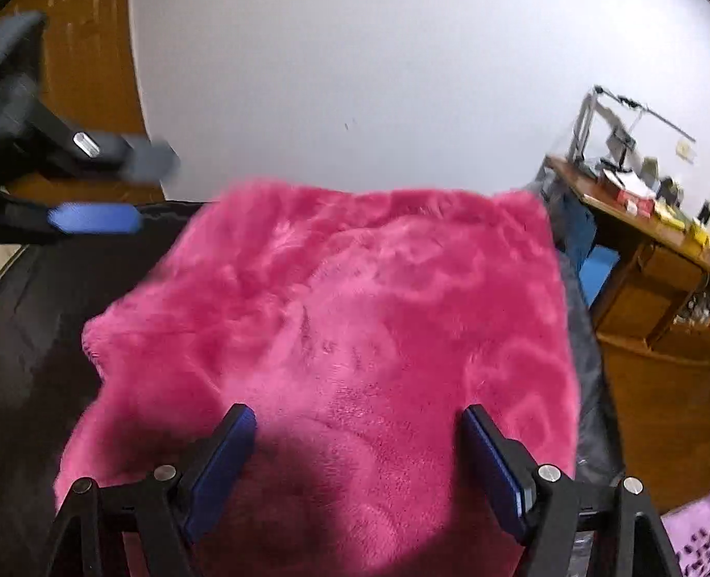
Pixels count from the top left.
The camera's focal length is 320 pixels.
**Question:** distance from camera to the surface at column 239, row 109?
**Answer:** Looks like 1.28 m.

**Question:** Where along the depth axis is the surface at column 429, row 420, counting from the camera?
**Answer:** Maybe 0.10 m.

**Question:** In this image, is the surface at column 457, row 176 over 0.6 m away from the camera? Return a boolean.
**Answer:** true

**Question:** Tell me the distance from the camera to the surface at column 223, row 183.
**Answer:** 1.55 m.

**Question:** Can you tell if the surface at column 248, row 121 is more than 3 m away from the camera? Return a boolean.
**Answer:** false

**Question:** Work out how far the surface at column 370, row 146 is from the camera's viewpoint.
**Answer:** It's about 1.33 m away.

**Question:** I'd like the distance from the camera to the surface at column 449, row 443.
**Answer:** Roughly 0.09 m from the viewpoint.

